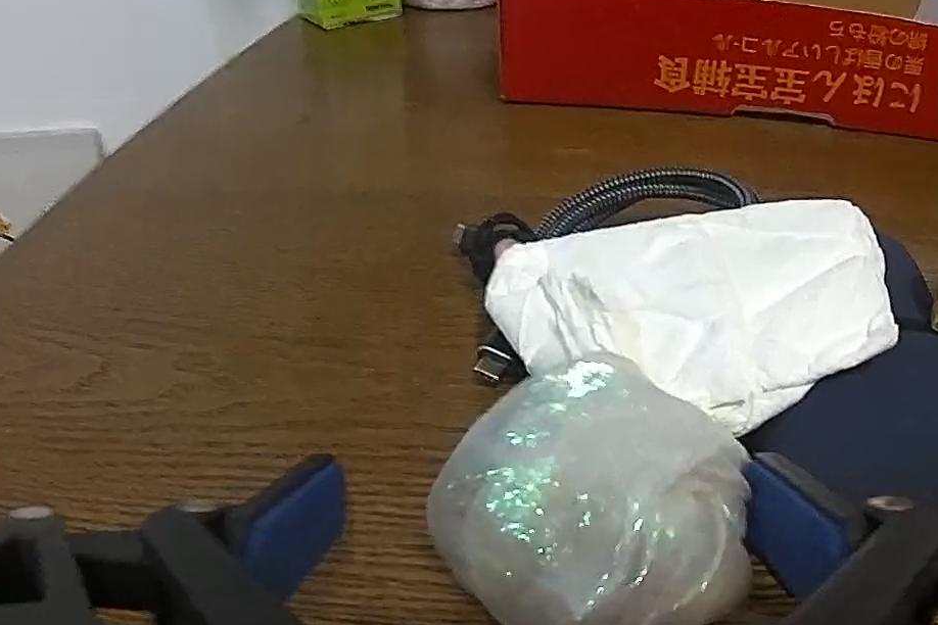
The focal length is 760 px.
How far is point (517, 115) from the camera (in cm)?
41.9
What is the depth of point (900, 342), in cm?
19.8
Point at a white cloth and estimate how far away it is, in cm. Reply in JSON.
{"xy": [734, 308], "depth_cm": 20.0}
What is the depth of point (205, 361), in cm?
23.9
